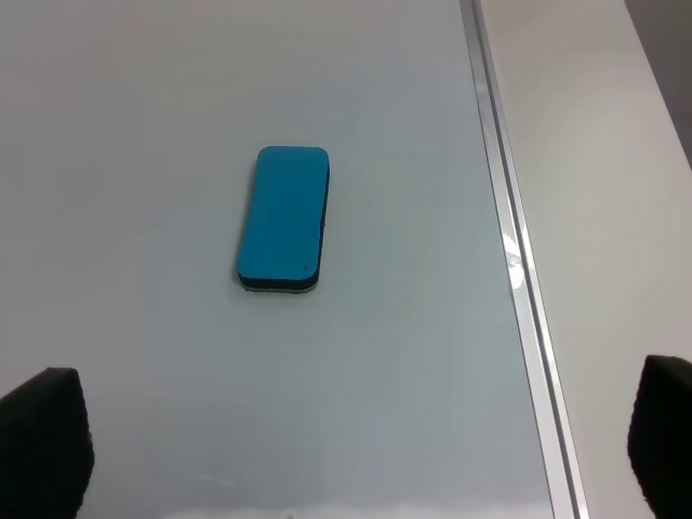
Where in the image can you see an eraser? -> 282,218
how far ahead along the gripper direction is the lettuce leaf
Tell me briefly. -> I don't see any lettuce leaf in this image.
